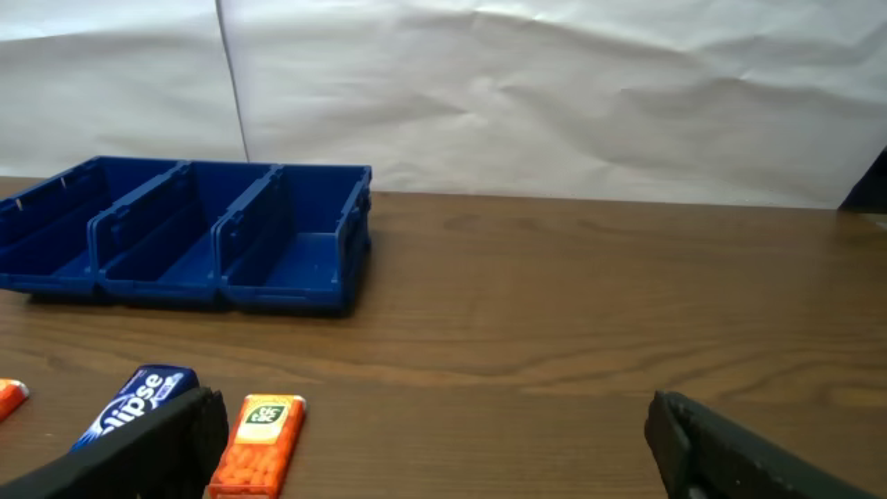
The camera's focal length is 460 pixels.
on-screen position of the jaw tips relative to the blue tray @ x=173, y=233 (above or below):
below
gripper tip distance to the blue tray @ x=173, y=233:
0.435 m
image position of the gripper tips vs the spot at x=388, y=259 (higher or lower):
lower
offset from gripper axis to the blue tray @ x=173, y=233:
0.269 m left, 0.119 m down
